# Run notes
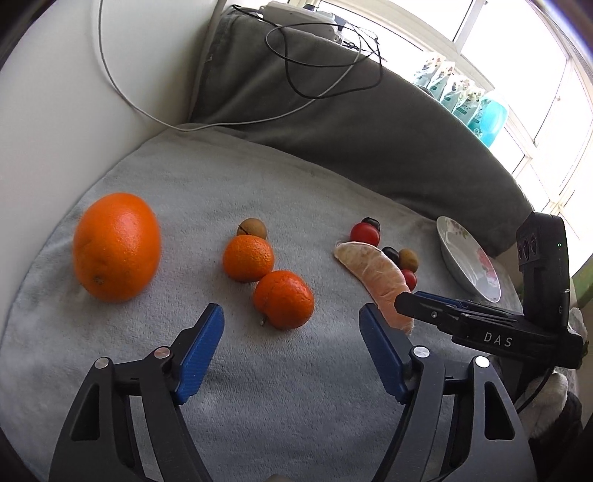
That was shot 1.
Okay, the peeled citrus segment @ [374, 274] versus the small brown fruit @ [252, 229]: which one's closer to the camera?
small brown fruit
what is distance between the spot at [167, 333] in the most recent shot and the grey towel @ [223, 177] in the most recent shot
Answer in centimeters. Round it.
18
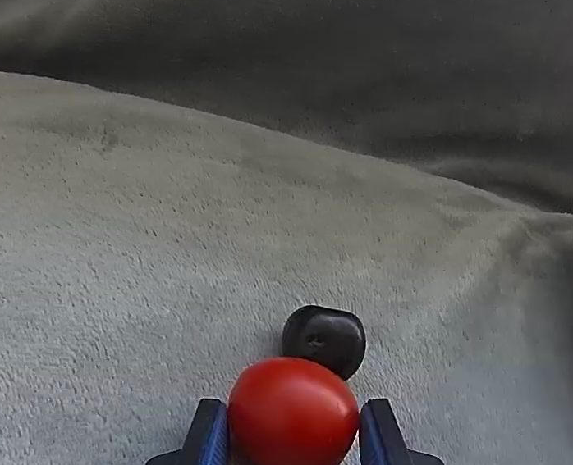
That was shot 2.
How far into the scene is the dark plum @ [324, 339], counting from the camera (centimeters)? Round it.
14
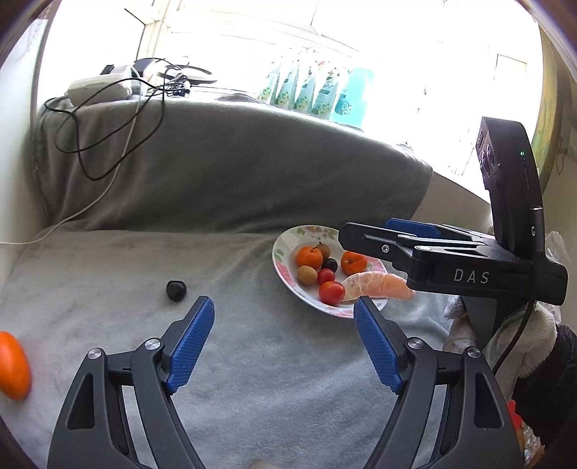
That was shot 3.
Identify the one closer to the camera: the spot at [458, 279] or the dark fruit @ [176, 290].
spot at [458, 279]
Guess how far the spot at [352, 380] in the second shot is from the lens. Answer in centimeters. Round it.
15
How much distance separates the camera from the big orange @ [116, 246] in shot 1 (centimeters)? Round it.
9
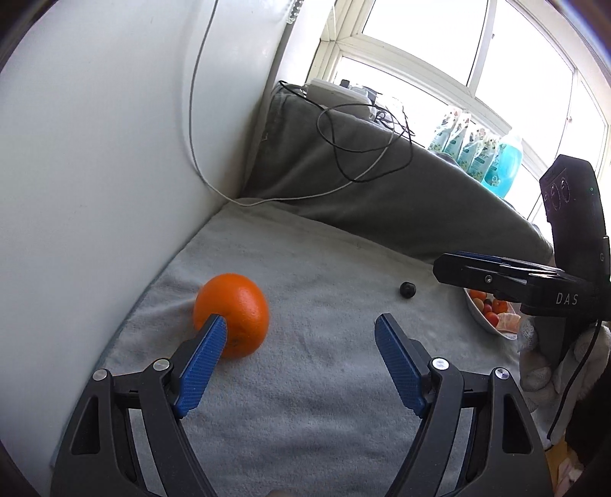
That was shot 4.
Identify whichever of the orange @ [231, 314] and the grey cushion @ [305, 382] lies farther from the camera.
grey cushion
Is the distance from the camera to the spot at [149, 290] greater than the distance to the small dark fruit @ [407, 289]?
no
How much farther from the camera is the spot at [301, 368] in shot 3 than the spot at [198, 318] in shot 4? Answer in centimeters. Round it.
4
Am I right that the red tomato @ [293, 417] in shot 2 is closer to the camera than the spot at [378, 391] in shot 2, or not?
yes
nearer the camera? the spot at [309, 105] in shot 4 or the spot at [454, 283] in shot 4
spot at [454, 283] in shot 4
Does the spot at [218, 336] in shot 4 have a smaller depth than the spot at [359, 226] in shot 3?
yes
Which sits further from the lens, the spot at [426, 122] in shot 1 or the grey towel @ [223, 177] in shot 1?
spot at [426, 122] in shot 1
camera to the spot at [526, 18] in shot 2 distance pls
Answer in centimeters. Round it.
23
